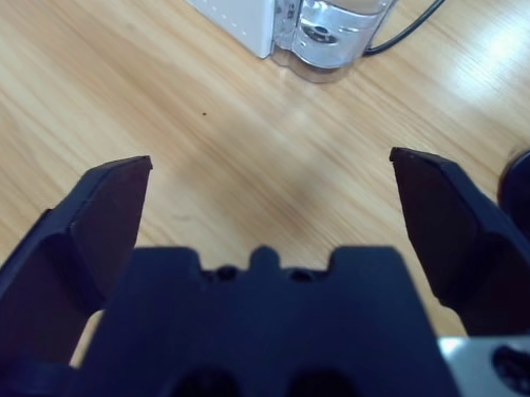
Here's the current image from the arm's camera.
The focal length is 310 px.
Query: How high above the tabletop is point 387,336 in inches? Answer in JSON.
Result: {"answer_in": 8}
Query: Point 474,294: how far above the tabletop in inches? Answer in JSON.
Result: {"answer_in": 7}
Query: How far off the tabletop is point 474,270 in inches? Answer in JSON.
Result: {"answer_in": 7}
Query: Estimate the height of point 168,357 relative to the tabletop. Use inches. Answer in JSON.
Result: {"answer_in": 8}
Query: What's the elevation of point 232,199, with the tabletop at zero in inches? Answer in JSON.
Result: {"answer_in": 0}
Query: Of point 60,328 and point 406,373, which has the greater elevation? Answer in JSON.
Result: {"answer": "point 406,373"}
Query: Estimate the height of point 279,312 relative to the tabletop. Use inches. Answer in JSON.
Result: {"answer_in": 8}
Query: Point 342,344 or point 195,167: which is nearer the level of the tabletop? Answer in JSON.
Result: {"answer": "point 195,167"}
